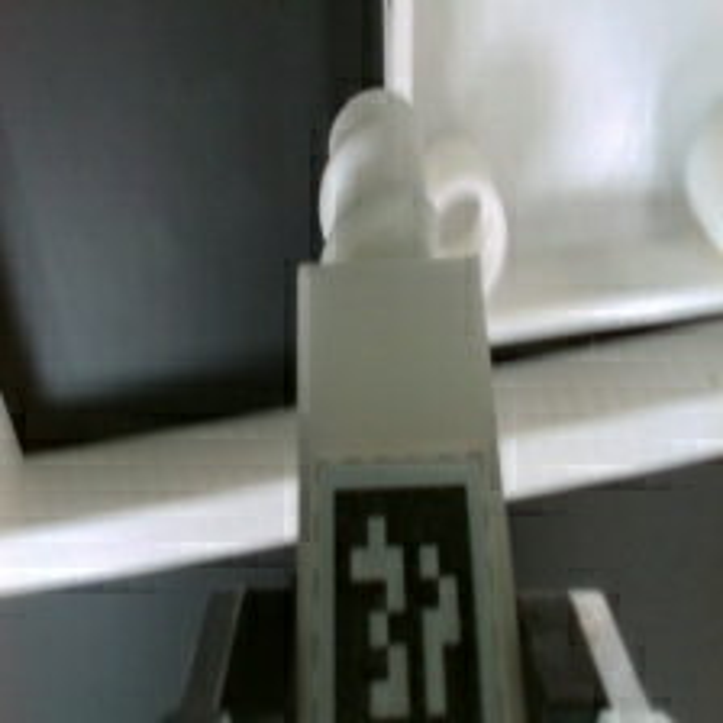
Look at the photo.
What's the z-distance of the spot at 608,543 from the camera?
roughly 288 millimetres
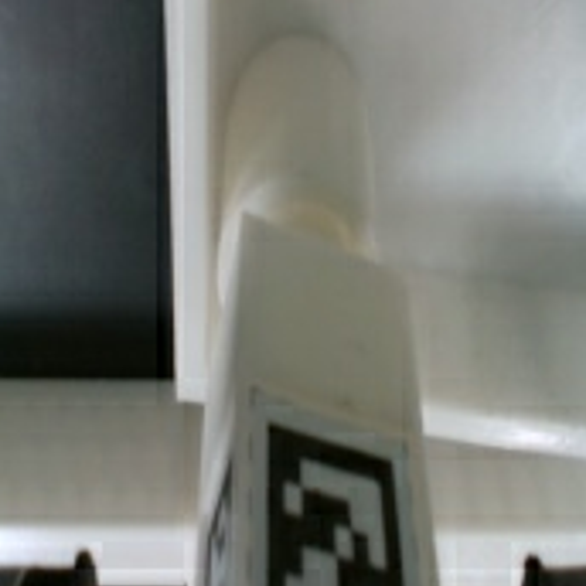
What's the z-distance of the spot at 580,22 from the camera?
roughly 115 millimetres
